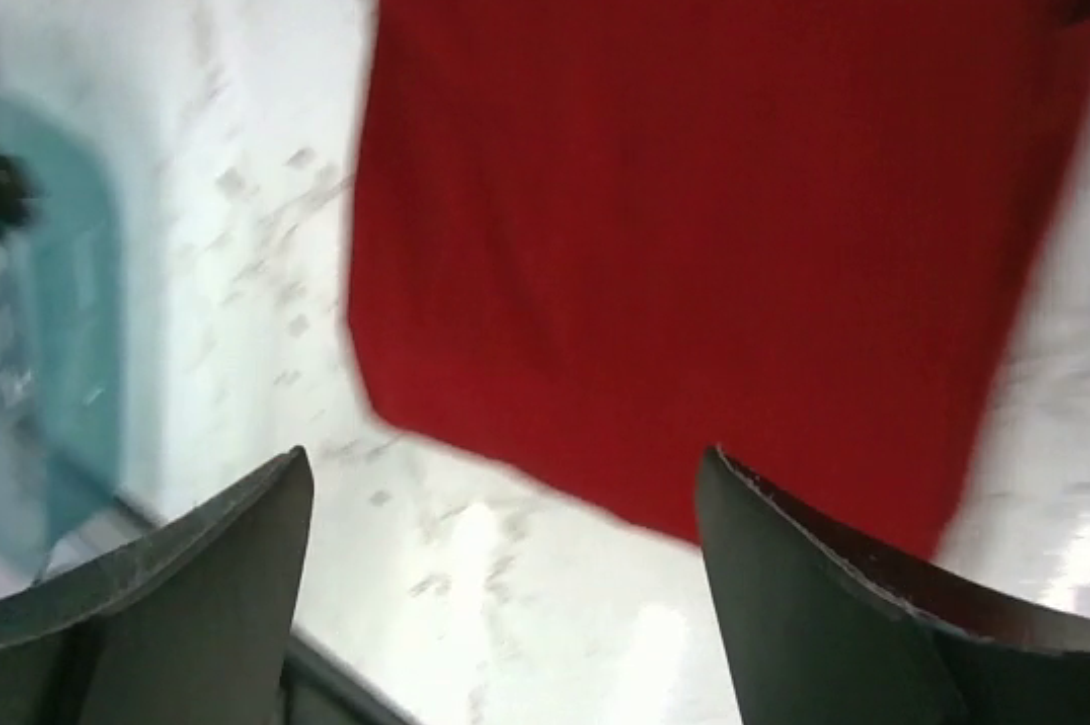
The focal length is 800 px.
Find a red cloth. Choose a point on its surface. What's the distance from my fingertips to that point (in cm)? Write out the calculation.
Where the fingertips would meet: pixel (502, 473), depth ≈ 14.9 cm
Red cloth: pixel (712, 163), depth ≈ 26.2 cm
Forward = object depth − fingertip depth = 26.2 − 14.9 = 11.3 cm
Right of the fingertips ≈ 6.8 cm
Down from the fingertips ≈ -8.7 cm
Total distance = √(forward² + right² + down²) = √(11.3² + 6.8² + (-8.7)²) = 15.8 cm
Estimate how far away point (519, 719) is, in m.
0.411
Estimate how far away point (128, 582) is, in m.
0.087
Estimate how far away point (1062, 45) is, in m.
0.204
